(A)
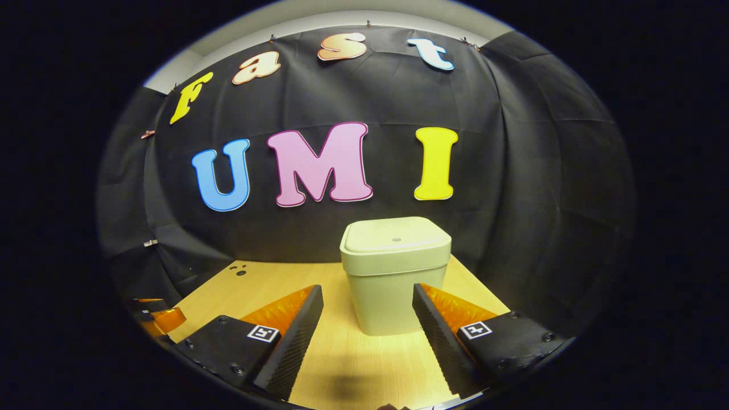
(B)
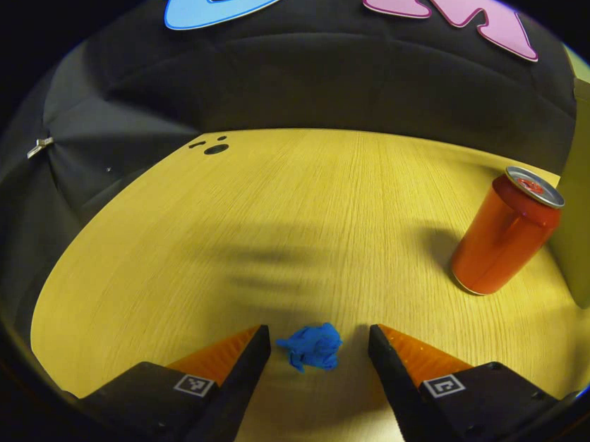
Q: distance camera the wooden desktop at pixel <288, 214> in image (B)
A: 9.6 in
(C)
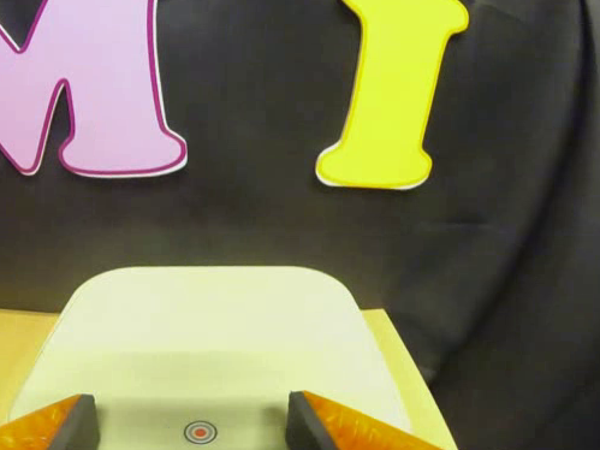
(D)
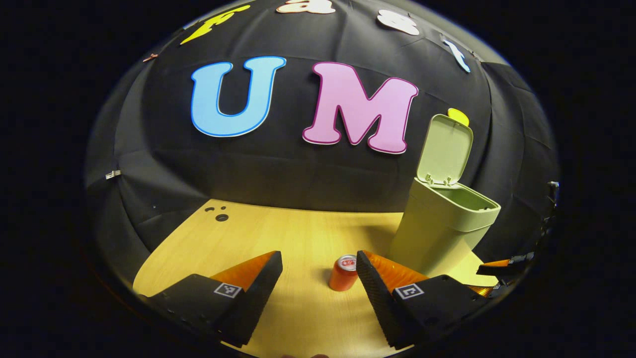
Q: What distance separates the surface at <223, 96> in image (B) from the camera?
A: 15.9 in
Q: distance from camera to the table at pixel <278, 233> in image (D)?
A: 19.2 in
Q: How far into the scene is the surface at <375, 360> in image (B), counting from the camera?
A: 4.2 in
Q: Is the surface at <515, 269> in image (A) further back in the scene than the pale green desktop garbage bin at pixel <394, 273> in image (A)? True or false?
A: True
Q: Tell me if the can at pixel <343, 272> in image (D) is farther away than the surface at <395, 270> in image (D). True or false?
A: True
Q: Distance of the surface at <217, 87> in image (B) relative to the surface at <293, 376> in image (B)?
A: 21.3 in
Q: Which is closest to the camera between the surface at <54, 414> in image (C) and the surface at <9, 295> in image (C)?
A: The surface at <54, 414> in image (C)
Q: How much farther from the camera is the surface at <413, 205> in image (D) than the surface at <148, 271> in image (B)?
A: 5.4 in
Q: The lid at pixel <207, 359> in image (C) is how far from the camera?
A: 7.6 in
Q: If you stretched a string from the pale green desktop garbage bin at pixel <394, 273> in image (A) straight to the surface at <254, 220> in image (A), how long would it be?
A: 24.8 in
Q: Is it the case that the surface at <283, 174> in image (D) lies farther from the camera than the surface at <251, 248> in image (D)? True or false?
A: True
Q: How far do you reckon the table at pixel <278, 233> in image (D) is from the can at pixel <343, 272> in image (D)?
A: 11.5 in
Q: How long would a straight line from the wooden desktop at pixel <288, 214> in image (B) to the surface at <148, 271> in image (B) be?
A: 6.5 in
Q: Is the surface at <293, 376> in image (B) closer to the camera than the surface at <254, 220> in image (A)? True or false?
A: True
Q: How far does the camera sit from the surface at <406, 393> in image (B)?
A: 2.4 in
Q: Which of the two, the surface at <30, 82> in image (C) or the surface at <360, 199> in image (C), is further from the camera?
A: The surface at <360, 199> in image (C)
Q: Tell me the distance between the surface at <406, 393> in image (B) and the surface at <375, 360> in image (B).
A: 1.9 in
